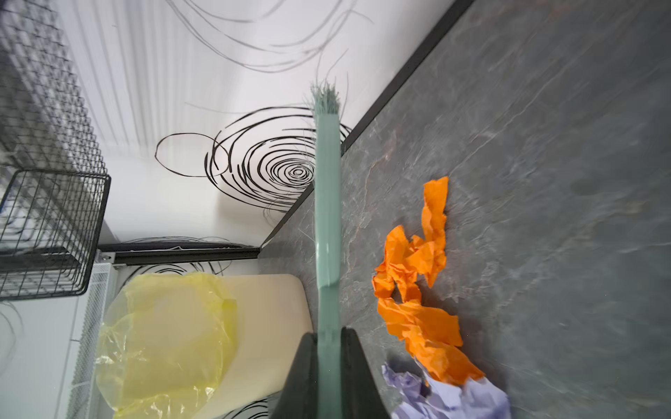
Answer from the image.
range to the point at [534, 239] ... 170 millimetres
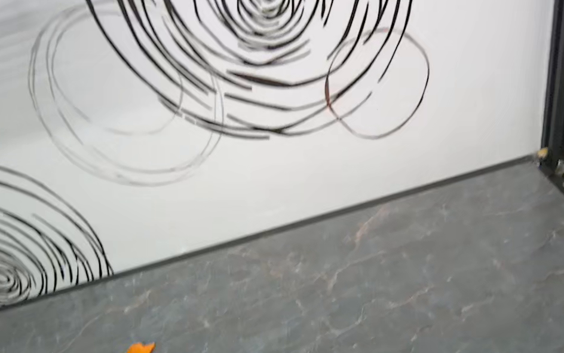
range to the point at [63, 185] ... 547 millimetres
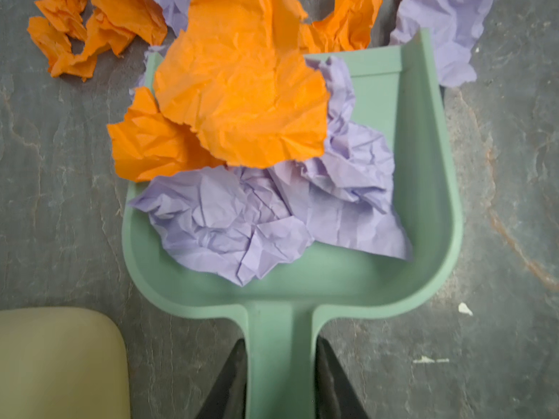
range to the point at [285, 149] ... 84 millimetres
